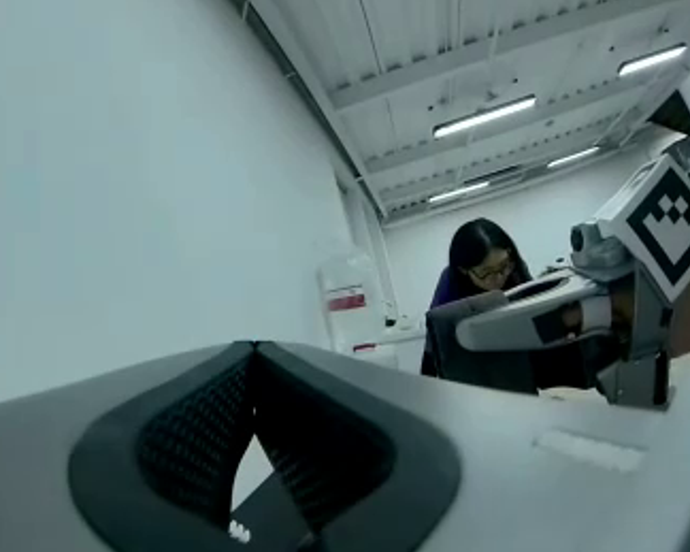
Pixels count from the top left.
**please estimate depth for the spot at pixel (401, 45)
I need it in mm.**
2076

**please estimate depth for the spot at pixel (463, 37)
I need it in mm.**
2119

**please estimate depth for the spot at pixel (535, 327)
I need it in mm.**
214

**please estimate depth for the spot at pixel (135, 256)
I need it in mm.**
510

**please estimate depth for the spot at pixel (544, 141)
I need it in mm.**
4411

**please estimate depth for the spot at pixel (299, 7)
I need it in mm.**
1480

